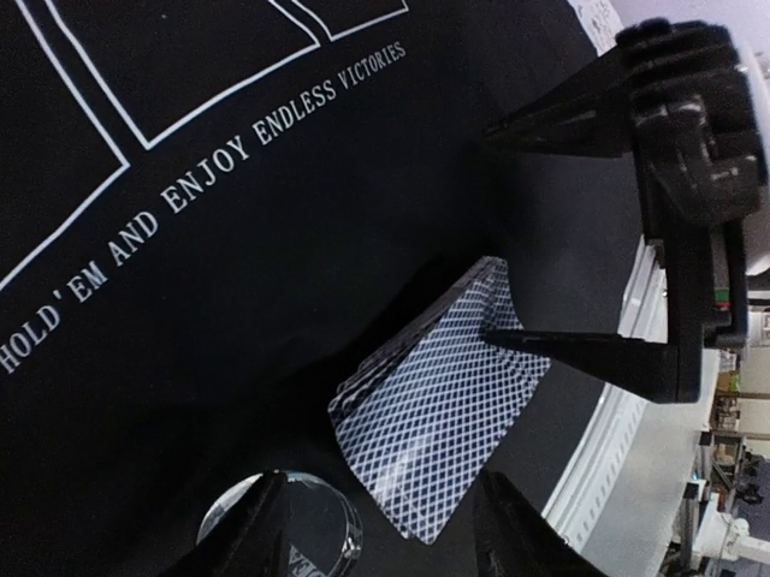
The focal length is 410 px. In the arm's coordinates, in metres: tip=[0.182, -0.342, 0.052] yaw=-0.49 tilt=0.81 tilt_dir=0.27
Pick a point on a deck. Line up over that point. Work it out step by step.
Deck: pixel (433, 421)
Spot straight below the gripper: (382, 490)
Error right in the image: about 0.043 m
Error up in the image: about 0.006 m
Image right, in the arm's axes = (cos(yaw), sin(yaw)) = (cos(-0.49), sin(-0.49)) = (0.882, -0.471)
Image up, in the arm's axes = (-sin(yaw), cos(yaw)) = (0.471, 0.882)
Move = error right * image right + error up * image up = 0.043 * (0.882, -0.471) + 0.006 * (0.471, 0.882) = (0.041, -0.015) m
New position = tip + move = (0.182, -0.342) + (0.041, -0.015) = (0.223, -0.357) m
Distance to move = sqrt(0.041^2 + (-0.015)^2) = 0.044 m
Lined up before the move (within 0.02 m)? 0.044 >= 0.02, so no
